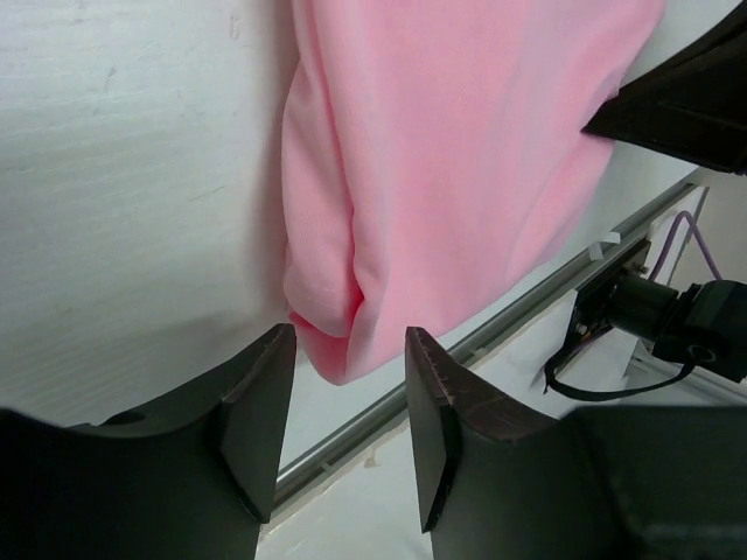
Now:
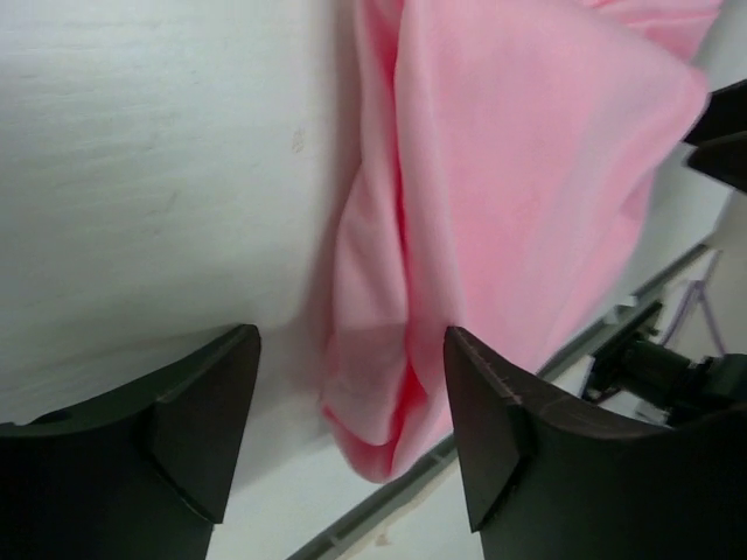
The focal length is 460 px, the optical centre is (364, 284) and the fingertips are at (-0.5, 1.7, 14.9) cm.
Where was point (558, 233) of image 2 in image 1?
[517, 133]
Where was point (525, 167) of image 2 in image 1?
[473, 53]
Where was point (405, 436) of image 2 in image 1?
[354, 338]
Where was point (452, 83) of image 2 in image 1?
out of view
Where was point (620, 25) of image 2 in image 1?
out of view
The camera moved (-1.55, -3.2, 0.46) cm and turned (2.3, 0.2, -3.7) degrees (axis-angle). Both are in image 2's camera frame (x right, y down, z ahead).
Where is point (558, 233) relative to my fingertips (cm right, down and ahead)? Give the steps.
Same point in image 1: (517, 133)
Lens distortion: small
Corrected for the turn = (517, 133) rotated by (-2.3, -0.2, 3.7) degrees = (522, 163)
Parallax in y = 163 - 233 = -70 px
Pixels from centre = 163 - 284 = -121 px
Depth = (focal length * move down - pixels from centre * move ahead) / parallax = (460 * (-3.2) - (-121) * 0.46) / (-70) = (-1472 - (-55.66)) / (-70) = -1416.34 / (-70) = 20.2 cm
Right of the camera = (x - centre x) * depth / focal length = (558 - 364) * 20.2 / 460 = 8.5 cm
Down from the camera = (y - centre y) * depth / focal length = (233 - 284) * 20.2 / 460 = -2.2 cm
Offset = (right, down, depth) - fingertips = (8.5, -2.2, 20.2) - (-0.5, 1.7, 14.9) = (9.0, -3.9, 5.3) cm
Would closing now pinch that exact spot? no
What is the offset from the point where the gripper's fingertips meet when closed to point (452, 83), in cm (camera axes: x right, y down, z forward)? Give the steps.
Same point in image 1: out of view, so can't triangulate
Depth by eye: about 13.8 cm
Right of the camera = (x - centre x) * depth / focal length = (452 - 364) * 13.8 / 460 = 2.6 cm
Down from the camera = (y - centre y) * depth / focal length = (83 - 284) * 13.8 / 460 = -6.0 cm
Offset = (right, down, depth) - fingertips = (2.6, -6.0, 13.8) - (-0.5, 1.7, 14.9) = (3.1, -7.7, -1.1) cm
Would closing now pinch that exact spot? no
